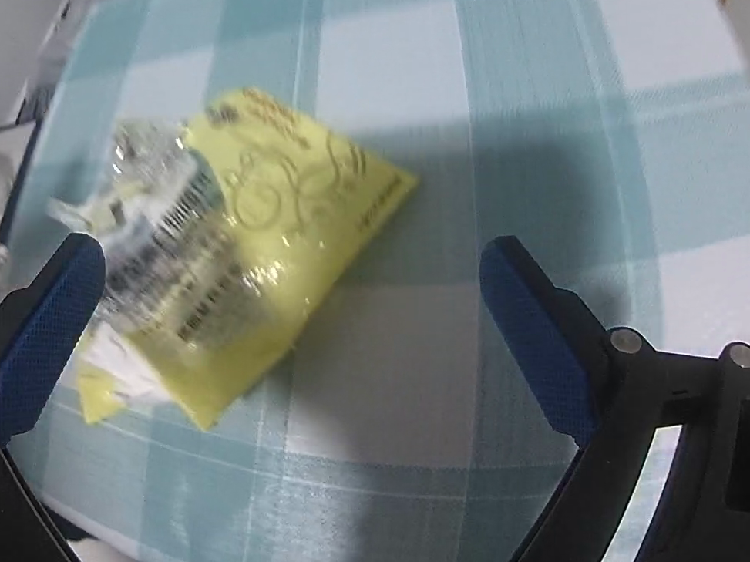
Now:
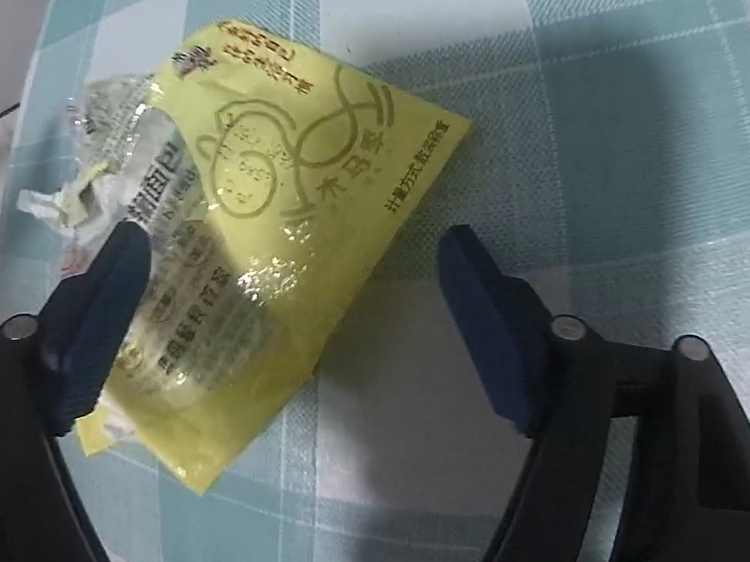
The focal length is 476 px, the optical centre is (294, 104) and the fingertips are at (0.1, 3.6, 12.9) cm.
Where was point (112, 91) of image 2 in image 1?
[140, 128]
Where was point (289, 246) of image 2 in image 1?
[285, 252]
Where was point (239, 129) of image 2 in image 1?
[256, 168]
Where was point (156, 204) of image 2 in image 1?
[187, 216]
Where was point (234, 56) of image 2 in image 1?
[255, 116]
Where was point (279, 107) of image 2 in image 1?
[286, 155]
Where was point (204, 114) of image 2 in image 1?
[231, 155]
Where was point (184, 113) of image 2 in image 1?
[215, 153]
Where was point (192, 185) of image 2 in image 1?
[217, 204]
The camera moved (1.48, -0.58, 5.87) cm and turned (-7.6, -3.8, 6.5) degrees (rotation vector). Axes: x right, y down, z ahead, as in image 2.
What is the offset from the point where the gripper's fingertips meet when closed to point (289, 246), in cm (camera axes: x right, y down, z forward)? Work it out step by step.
Same point in image 1: (285, 252)
Lens distortion: small
With the camera's turn undone = (285, 252) rotated by (7.6, 3.8, -6.5) degrees = (329, 184)
Disparity in y = 184 - 246 = -62 px
Pixels from centre = 184 - 104 = 80 px
Depth = (focal length × move down - pixels from centre × move ahead) / disparity = (476 × (-0.58) - 80 × 5.87) / (-62) = (-276.08 - 469.6) / (-62) = -745.68 / (-62) = 12.0 cm
Right of the camera = (x - centre x) × depth / focal length = (289 - 294) × 12.0 / 476 = -0.1 cm
Down from the camera = (y - centre y) × depth / focal length = (246 - 104) × 12.0 / 476 = 3.6 cm
Offset = (right, down, depth) - fingertips = (-0.1, 3.6, 12.0) - (0.1, 3.6, 12.9) = (-0.2, 0.0, -0.9) cm
Between the fingers? yes
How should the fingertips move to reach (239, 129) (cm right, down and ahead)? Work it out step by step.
Same point in image 1: (256, 168)
Lens distortion: small
With the camera's turn undone = (256, 168) rotated by (7.6, 3.8, -6.5) degrees = (292, 107)
Disparity in x = 292 - 239 = 53 px
Pixels from centre = 292 - 294 = -2 px
Depth = (focal length × move right - pixels from centre × move ahead) / disparity = (476 × 1.48 - (-2) × 5.87) / 53 = (704.48 - (-11.74)) / 53 = 716.22 / 53 = 13.5 cm
Right of the camera = (x - centre x) × depth / focal length = (239 - 294) × 13.5 / 476 = -1.6 cm
Down from the camera = (y - centre y) × depth / focal length = (129 - 104) × 13.5 / 476 = 0.7 cm
Offset = (right, down, depth) - fingertips = (-1.6, 0.7, 13.5) - (0.1, 3.6, 12.9) = (-1.7, -2.9, 0.6) cm
Between the fingers? no
